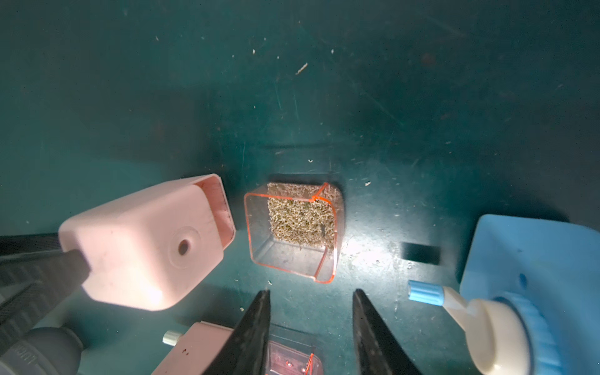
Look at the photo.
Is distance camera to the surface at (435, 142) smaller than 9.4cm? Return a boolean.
false
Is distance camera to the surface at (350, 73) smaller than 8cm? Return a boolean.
false
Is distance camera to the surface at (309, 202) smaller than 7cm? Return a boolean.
false
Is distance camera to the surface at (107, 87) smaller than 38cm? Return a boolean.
true
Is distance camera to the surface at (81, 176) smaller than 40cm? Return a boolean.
true
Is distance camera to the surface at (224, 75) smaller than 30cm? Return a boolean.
true
